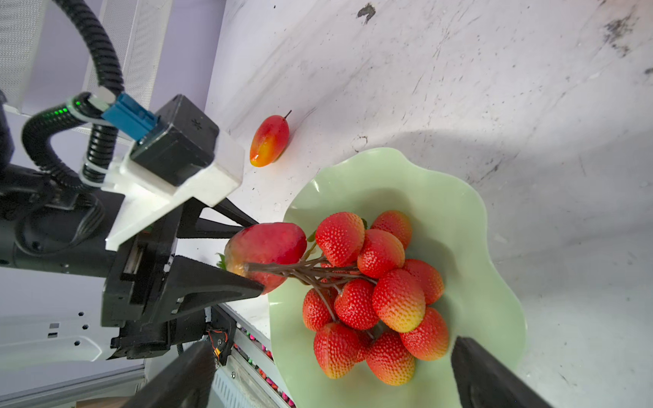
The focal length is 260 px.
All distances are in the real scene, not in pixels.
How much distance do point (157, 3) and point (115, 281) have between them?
60.5 cm

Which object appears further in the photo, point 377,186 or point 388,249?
point 377,186

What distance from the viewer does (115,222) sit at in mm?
164

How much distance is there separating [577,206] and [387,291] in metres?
0.140

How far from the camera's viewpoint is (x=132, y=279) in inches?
6.24

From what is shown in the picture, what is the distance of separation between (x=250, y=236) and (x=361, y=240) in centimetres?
9.7

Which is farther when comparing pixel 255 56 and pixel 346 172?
pixel 255 56

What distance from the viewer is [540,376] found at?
0.557 ft

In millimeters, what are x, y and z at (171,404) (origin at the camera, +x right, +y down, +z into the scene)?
(-43, 53, 72)

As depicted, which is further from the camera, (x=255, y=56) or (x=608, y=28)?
(x=255, y=56)

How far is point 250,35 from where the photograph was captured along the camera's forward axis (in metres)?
0.571

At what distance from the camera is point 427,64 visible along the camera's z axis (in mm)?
265

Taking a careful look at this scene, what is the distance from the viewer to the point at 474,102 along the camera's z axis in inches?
8.97

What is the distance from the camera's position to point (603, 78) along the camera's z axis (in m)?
0.173

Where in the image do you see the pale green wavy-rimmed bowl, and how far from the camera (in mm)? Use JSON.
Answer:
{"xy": [463, 230], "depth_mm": 171}

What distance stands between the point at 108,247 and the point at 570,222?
0.301 m

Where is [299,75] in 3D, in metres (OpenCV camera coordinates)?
(-0.044, -0.196, 0.421)

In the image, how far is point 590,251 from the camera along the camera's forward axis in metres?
0.164
